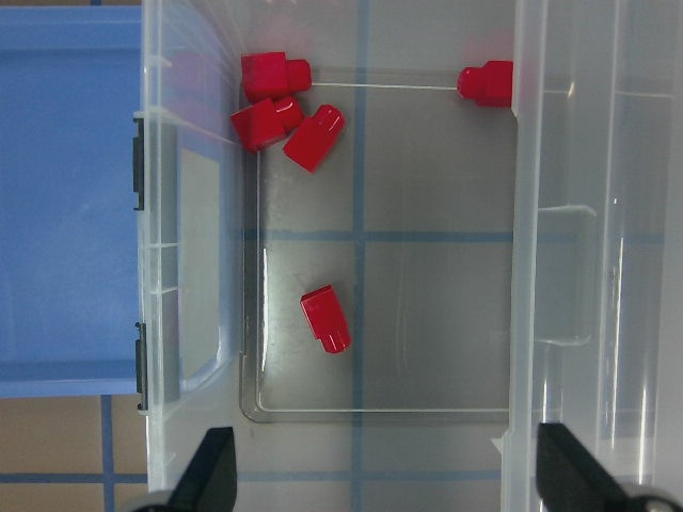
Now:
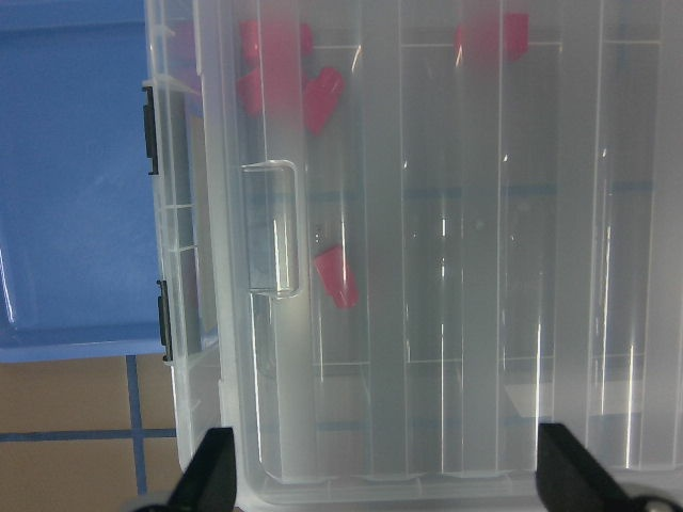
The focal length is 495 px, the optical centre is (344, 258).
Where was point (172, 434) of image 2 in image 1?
[144, 481]
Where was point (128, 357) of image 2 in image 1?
[103, 397]
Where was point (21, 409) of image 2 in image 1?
out of view
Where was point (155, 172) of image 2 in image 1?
[141, 207]
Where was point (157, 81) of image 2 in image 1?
[149, 113]
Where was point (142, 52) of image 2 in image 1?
[137, 81]
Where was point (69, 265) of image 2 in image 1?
[47, 296]
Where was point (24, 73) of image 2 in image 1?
[13, 96]
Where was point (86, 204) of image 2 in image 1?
[70, 233]
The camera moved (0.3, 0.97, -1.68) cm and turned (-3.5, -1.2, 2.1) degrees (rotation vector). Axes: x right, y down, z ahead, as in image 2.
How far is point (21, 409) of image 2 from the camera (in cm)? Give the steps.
Same point in image 1: out of view, so can't triangulate
Depth by eye: about 50.1 cm
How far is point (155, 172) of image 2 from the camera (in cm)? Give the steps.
Same point in image 1: (141, 207)
Lens distortion: small
Without the rotation = (141, 207) rotated by (3.5, 1.2, -2.1) degrees = (149, 184)
Parallax in y = 184 - 172 = 12 px
Pixels from centre = 184 - 258 = -74 px
Depth = (focal length * move down - pixels from centre * move ahead) / parallax = (495 * 0.97 - (-74) * (-1.68)) / 12 = (480.15 - 124.32) / 12 = 355.83 / 12 = 29.7 cm
